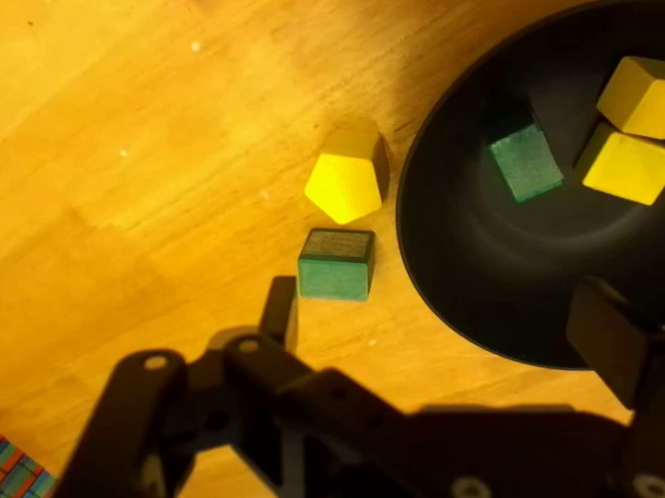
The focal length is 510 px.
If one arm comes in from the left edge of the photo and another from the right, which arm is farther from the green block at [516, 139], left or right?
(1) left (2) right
1
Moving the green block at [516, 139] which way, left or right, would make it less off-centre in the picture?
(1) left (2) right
1
